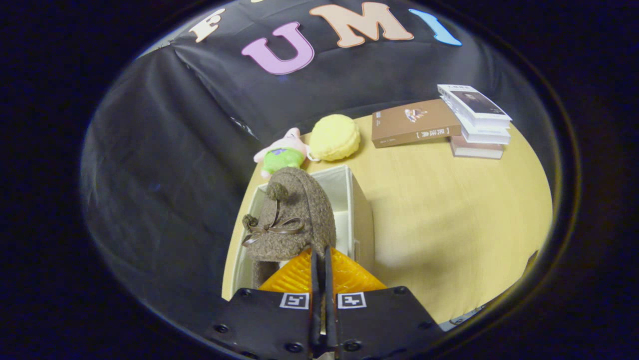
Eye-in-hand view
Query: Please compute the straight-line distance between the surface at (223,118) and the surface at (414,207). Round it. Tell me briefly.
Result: Estimated: 0.97m.
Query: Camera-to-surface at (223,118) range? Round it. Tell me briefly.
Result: 0.70m.
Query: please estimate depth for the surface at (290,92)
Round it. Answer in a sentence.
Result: That's 0.66m.
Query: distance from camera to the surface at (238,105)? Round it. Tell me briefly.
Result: Approximately 0.72m.
